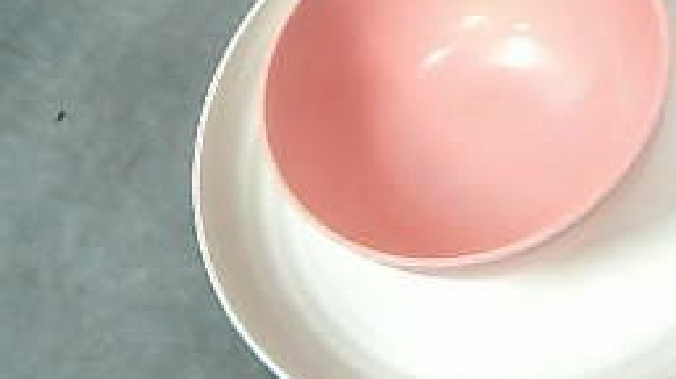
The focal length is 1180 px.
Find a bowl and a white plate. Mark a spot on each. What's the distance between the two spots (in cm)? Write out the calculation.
Bowl: pixel (466, 75), depth ≈ 39.6 cm
White plate: pixel (556, 343), depth ≈ 34.2 cm
Offset across the image ≈ 8.1 cm
Depth offset = 39.6 - 34.2 = 5.4 cm
Distance = sqrt(offset across the image^2 + depth offset^2) = sqrt(8.1^2 + 5.4^2) = 9.7 cm
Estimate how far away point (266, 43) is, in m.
0.413
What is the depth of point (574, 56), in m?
0.379
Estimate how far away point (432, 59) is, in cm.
40.3
